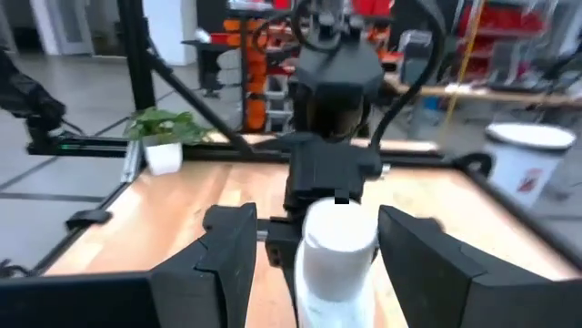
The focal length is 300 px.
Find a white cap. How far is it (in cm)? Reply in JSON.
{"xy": [332, 251], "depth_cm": 11.0}
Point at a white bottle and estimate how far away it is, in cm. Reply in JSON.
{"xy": [334, 288], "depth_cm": 11.8}
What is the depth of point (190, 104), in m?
0.652
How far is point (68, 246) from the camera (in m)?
0.415
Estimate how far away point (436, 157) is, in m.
0.740
